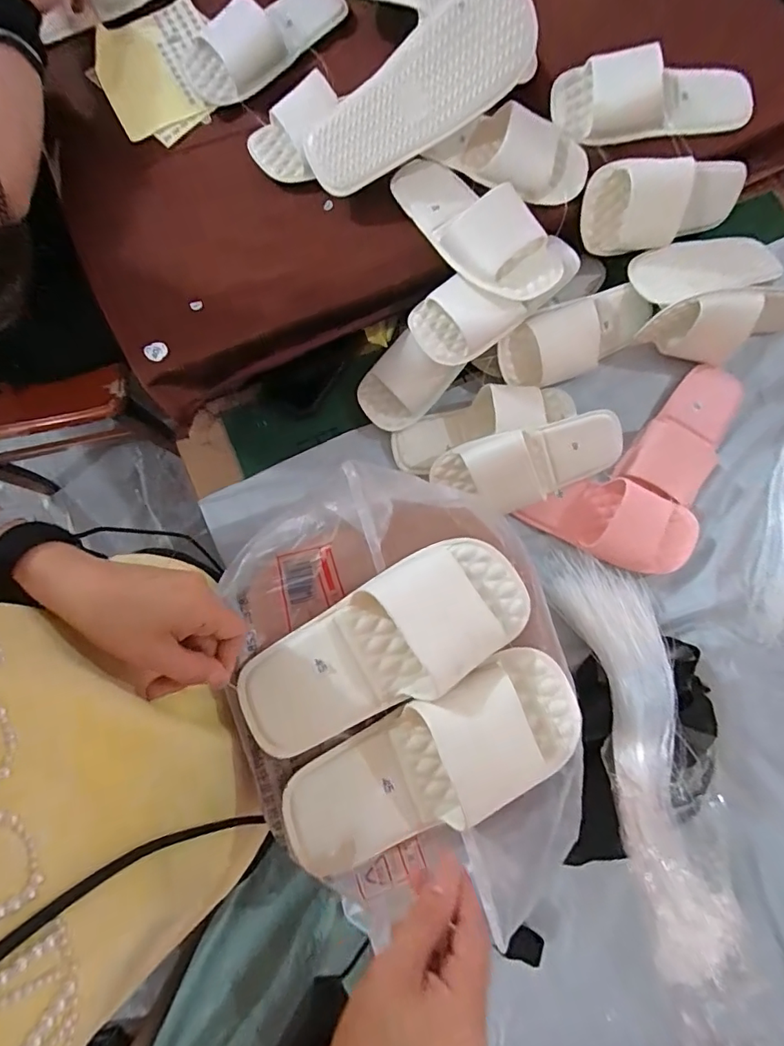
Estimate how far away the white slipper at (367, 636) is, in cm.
36.8
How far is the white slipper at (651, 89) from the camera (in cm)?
58.4
